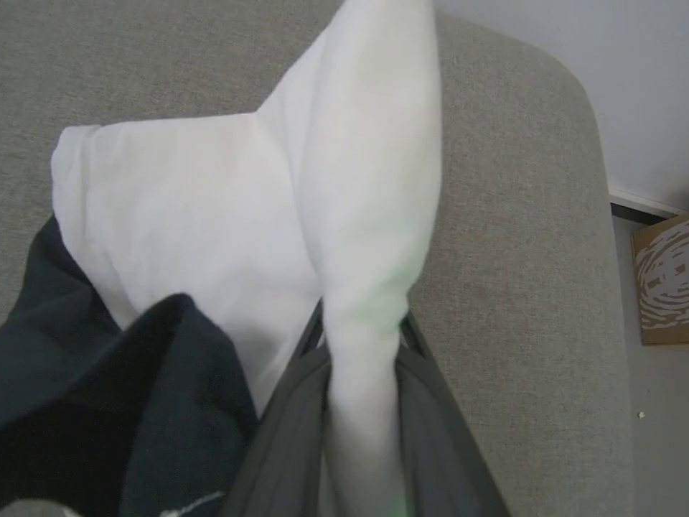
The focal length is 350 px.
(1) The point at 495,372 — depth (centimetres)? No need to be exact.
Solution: 21
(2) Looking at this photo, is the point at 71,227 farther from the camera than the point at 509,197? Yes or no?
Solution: no
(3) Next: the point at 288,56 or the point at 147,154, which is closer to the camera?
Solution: point at 147,154
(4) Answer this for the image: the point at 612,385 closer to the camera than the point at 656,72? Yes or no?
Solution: yes
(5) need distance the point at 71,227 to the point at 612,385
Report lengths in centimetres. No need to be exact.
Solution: 33
